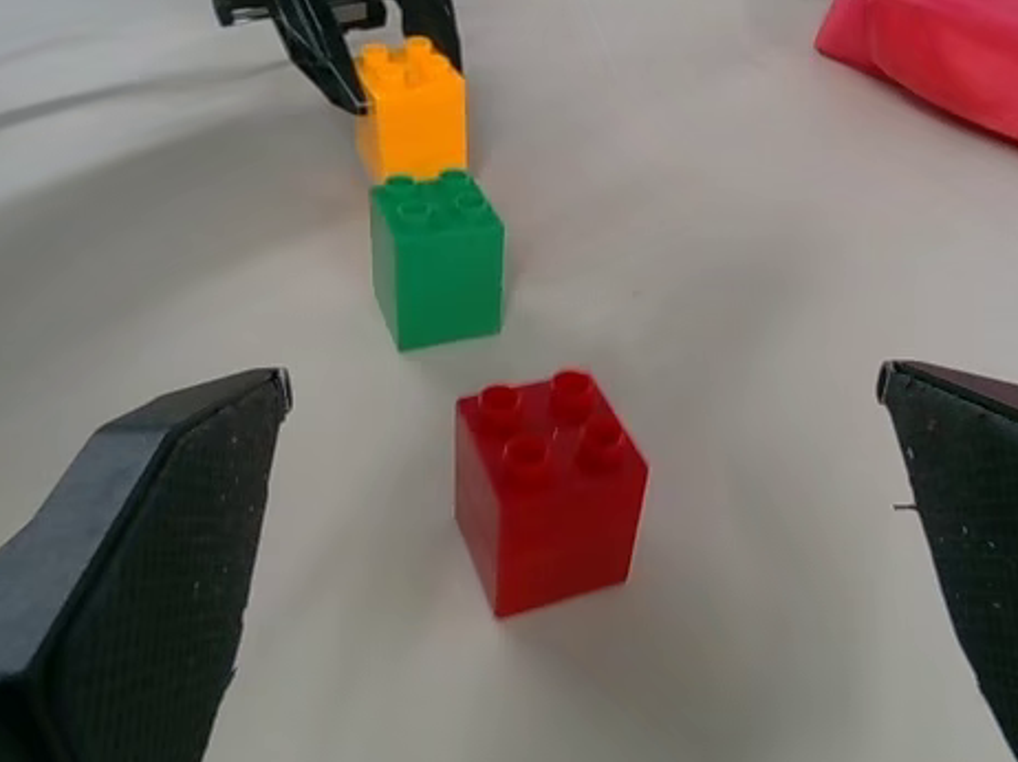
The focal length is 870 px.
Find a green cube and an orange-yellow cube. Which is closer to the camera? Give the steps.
Green cube: pixel (437, 232), depth ≈ 24.0 cm
Orange-yellow cube: pixel (413, 133), depth ≈ 31.1 cm
Depths: 24.0 < 31.1
Closer to the camera: green cube
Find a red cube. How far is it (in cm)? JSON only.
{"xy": [549, 470], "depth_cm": 16.8}
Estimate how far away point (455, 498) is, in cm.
19.9
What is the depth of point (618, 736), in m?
0.164
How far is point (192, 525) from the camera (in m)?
0.075
